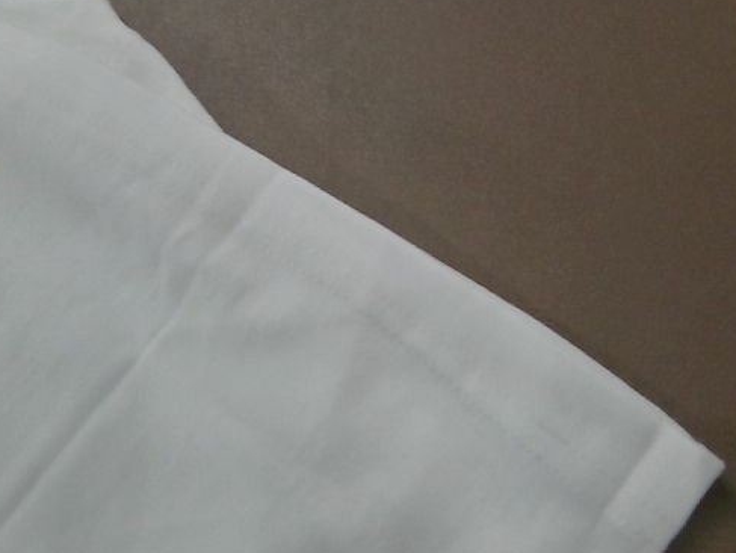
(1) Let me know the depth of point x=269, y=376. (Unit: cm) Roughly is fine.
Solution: 18 cm.
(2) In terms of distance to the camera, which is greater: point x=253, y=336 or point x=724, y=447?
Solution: Point x=253, y=336.
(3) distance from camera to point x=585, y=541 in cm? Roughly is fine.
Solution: 15 cm.
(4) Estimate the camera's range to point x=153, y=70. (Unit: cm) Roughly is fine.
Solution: 21 cm.
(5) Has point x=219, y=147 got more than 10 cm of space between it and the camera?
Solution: Yes.
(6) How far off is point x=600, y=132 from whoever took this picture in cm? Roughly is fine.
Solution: 17 cm.
